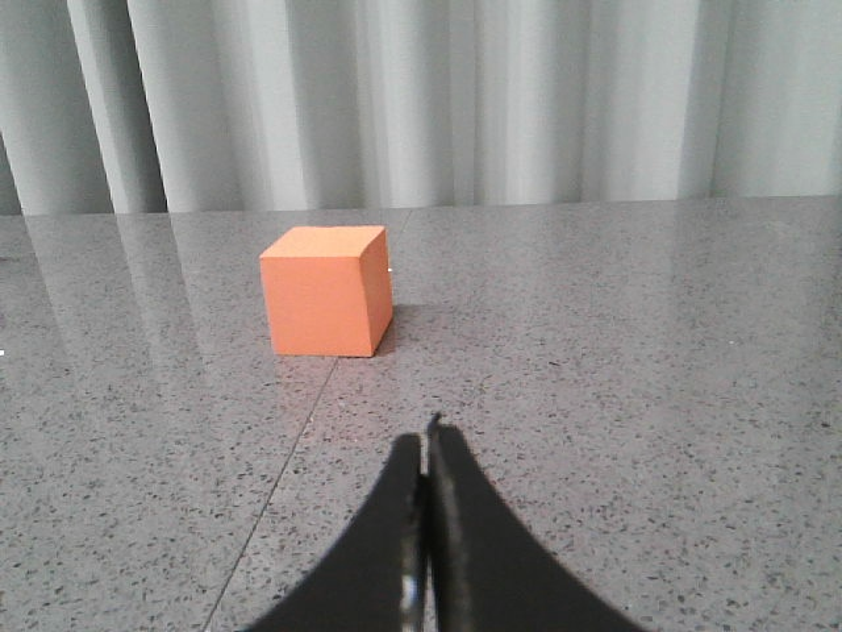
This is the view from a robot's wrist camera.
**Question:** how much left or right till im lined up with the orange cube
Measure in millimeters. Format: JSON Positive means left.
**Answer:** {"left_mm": 56}

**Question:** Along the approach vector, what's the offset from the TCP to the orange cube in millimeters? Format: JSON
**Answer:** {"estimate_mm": 246}

